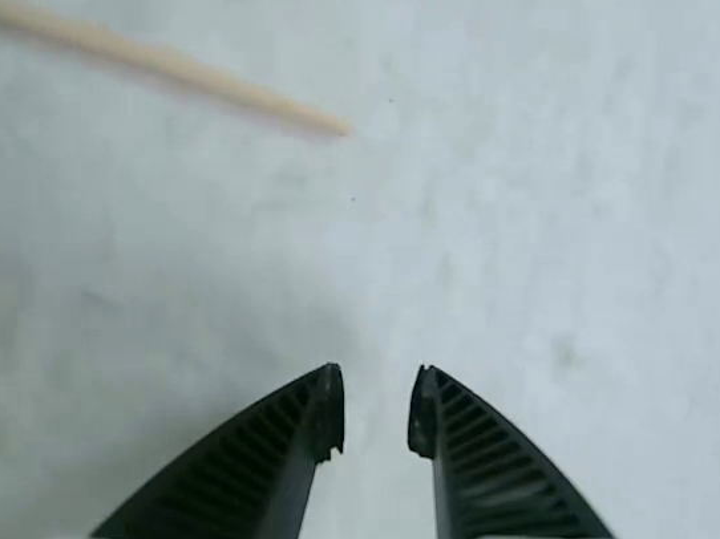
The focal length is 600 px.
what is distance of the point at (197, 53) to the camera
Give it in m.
0.159
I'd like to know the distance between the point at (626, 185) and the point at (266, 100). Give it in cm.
12.5
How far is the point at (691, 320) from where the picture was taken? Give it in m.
0.211
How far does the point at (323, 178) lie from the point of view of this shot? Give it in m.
0.166
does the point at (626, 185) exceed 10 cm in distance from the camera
yes
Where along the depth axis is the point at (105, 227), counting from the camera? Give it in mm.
150
